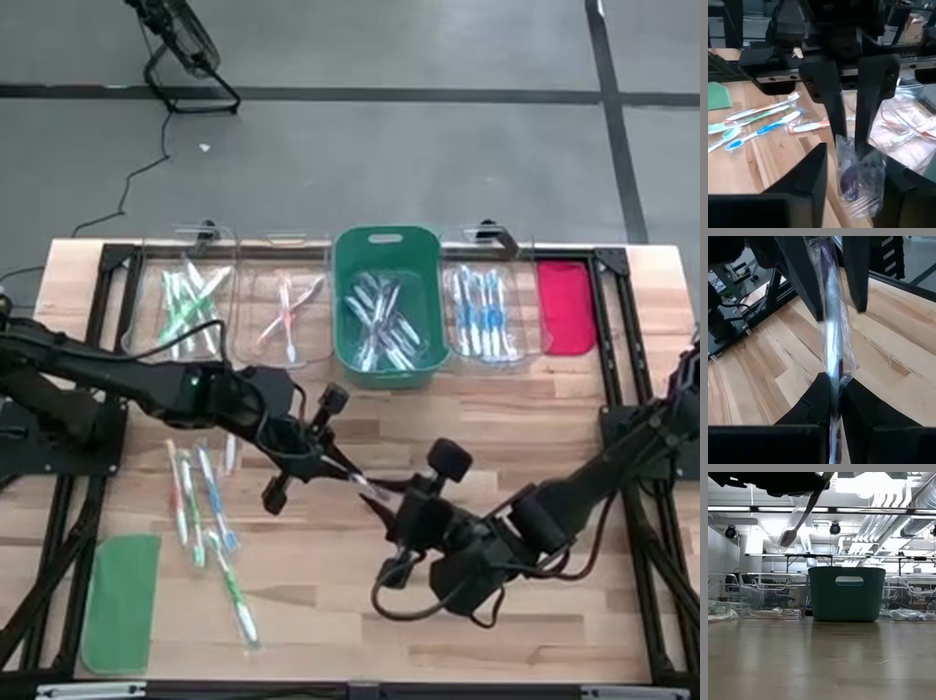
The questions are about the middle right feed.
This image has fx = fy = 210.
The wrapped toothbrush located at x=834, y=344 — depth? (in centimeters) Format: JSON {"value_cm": 9.7}
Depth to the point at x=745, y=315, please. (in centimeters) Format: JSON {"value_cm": 55.9}
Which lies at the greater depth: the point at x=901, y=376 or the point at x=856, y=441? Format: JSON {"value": "point at x=901, y=376"}
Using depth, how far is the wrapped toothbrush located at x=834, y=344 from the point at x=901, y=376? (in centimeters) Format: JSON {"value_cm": 24.4}
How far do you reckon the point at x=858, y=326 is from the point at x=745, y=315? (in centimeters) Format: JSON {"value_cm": 32.4}
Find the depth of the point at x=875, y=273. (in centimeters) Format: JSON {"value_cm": 50.5}
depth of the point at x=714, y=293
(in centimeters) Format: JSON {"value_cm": 46.3}
